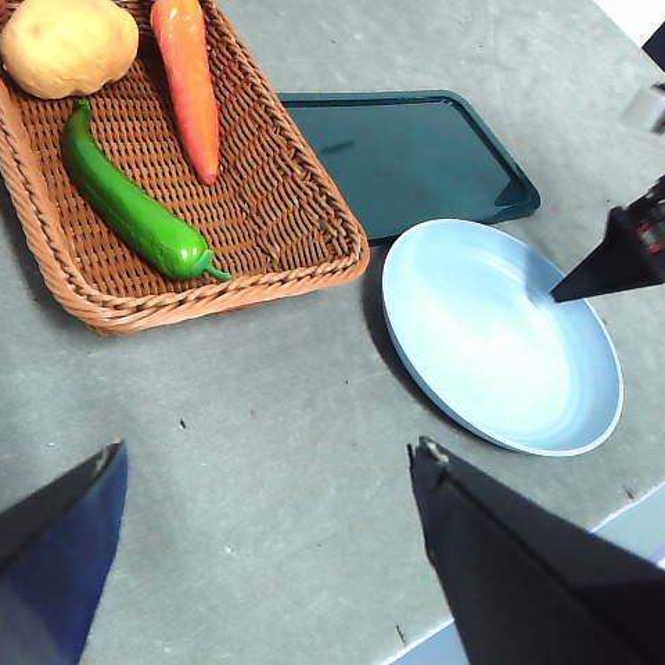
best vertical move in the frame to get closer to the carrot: up
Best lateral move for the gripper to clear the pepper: right.
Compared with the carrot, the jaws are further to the right in the image.
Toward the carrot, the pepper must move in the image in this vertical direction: up.
